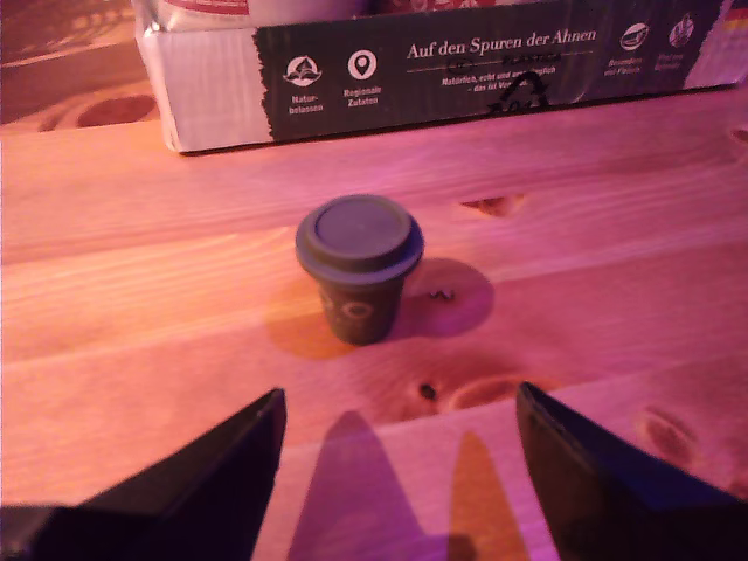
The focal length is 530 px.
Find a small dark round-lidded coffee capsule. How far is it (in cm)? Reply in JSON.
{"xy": [359, 244], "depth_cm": 14.1}
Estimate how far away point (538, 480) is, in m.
0.117
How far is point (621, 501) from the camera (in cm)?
8.3
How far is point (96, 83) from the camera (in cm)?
28.8
